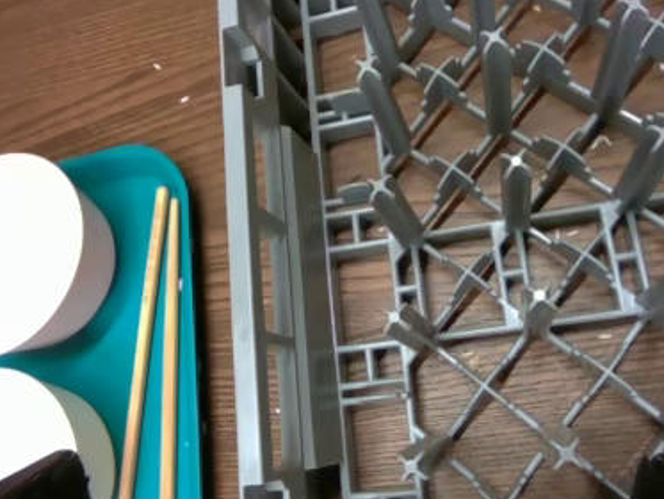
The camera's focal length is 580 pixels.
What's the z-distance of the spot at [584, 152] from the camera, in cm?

29.3

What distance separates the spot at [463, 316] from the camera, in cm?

28.7

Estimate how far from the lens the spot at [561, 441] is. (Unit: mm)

250

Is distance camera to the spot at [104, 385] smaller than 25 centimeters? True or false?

false

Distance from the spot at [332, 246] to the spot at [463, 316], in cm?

7.8

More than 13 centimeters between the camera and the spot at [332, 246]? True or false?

true

